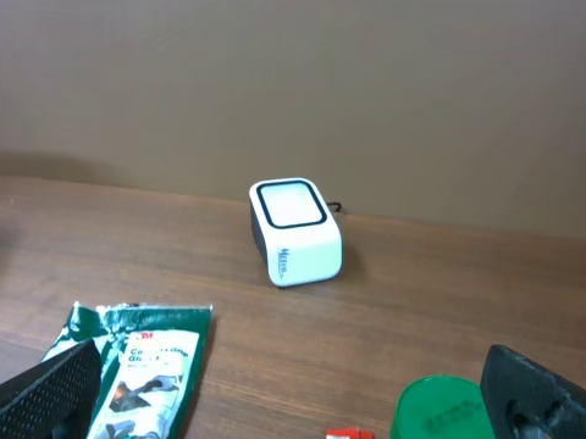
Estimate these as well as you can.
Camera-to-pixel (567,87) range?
48.6cm

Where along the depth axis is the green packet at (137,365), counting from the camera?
32.5cm

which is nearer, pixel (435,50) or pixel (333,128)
pixel (435,50)

